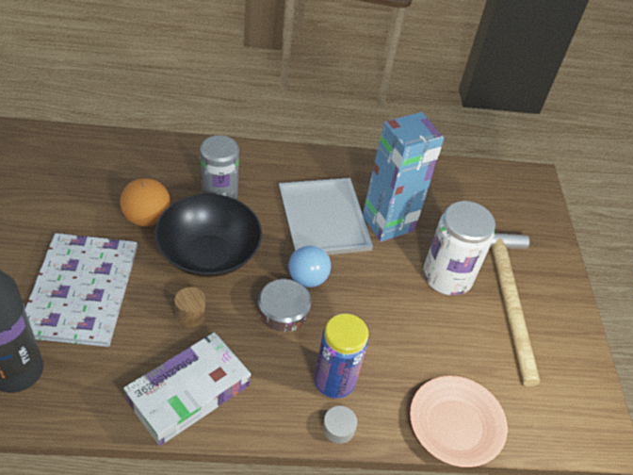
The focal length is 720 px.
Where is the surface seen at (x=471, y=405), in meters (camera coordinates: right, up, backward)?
(0.236, -0.256, -1.098)

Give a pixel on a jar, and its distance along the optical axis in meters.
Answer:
[459,247], 1.142 meters

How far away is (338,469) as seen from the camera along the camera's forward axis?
5.960ft

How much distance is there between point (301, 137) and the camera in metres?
2.617

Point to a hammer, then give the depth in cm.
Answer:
[514, 303], 121.1 cm

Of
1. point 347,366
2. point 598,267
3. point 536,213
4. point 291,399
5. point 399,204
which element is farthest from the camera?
point 598,267

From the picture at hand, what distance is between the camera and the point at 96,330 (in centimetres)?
110.8

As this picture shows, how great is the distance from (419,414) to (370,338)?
15.2 cm

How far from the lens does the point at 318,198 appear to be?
1.352 metres

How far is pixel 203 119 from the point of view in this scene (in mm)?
2623

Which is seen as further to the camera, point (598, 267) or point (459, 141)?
point (459, 141)

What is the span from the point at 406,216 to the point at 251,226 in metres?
0.275

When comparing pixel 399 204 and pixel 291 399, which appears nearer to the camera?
pixel 291 399

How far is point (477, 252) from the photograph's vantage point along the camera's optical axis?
1.149m

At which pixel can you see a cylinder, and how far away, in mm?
(339,424), 1036 mm

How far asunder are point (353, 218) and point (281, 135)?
134.0cm

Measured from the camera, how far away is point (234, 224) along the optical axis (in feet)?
4.153

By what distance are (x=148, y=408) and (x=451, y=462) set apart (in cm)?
43.2

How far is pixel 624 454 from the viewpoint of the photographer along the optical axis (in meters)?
1.077

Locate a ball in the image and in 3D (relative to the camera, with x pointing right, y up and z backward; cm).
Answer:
(309, 266), at (-1.1, -4.6, -116.9)

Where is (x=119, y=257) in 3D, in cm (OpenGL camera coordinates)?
(-32.6, -3.3, -120.2)
